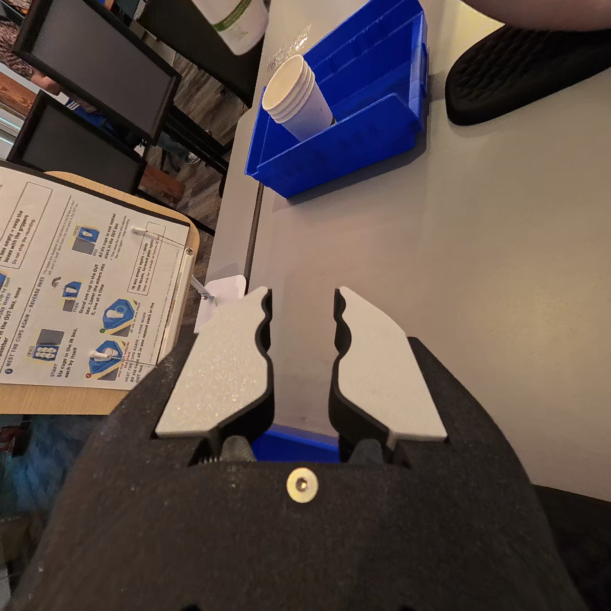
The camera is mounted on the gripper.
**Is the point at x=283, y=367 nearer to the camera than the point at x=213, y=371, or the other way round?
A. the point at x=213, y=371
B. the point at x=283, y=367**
A. the point at x=213, y=371

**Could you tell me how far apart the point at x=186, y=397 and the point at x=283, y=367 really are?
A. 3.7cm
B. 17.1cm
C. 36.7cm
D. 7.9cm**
C. 36.7cm

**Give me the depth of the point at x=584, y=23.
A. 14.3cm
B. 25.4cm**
B. 25.4cm

